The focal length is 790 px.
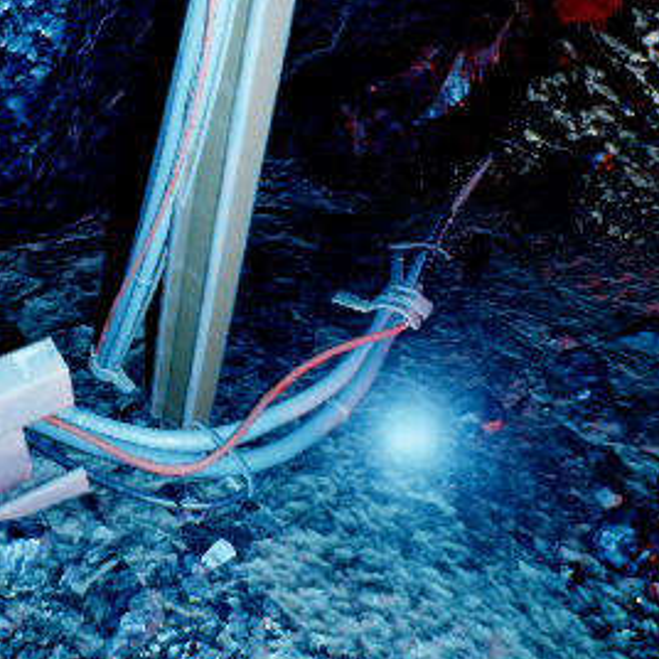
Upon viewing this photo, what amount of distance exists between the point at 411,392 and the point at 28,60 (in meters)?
1.84

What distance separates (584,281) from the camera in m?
3.95

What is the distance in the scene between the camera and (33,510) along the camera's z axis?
2.42m

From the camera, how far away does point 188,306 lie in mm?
2415

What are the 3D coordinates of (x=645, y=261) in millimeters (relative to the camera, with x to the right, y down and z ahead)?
(1474, -348, 4180)

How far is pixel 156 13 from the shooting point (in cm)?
267

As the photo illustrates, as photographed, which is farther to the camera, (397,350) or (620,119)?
(620,119)

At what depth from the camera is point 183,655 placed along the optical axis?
218cm

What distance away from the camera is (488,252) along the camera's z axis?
13.3ft

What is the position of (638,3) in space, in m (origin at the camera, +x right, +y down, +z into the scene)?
(2.47, -2.72, 6.95)

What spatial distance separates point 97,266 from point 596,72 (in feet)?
13.1

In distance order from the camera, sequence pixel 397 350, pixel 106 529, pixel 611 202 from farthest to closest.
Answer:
pixel 611 202
pixel 397 350
pixel 106 529

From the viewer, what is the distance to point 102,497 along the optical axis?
253cm

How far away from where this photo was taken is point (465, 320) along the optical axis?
3.56 meters

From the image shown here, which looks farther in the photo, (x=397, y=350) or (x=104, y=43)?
(x=397, y=350)

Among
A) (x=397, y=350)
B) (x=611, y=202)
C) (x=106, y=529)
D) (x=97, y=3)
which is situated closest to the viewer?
(x=97, y=3)

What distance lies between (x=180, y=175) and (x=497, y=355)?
1.75 m

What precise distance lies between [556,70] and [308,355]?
344cm

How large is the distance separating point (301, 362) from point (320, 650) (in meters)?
1.17

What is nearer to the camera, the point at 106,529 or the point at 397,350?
the point at 106,529

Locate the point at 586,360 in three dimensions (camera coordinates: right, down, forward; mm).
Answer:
(967, 105, 3378)

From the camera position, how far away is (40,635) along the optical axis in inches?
84.4

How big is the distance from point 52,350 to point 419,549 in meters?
1.30
